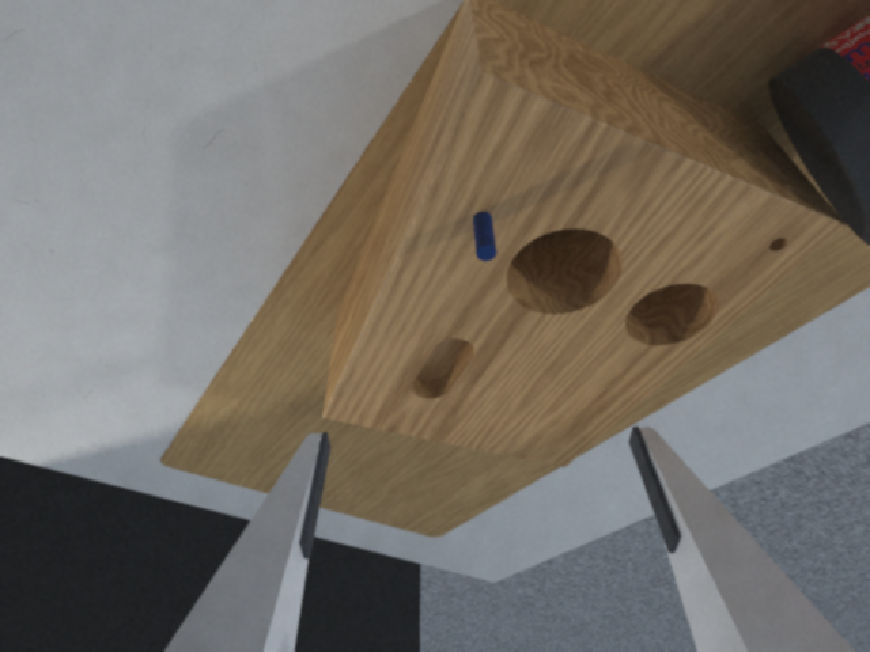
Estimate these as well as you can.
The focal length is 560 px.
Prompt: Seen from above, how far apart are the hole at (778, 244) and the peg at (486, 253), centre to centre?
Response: 96 millimetres

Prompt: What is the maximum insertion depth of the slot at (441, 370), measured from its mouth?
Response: 10 millimetres

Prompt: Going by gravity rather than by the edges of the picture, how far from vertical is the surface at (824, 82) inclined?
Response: 8°

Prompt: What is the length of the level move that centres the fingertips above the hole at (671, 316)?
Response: 73 millimetres

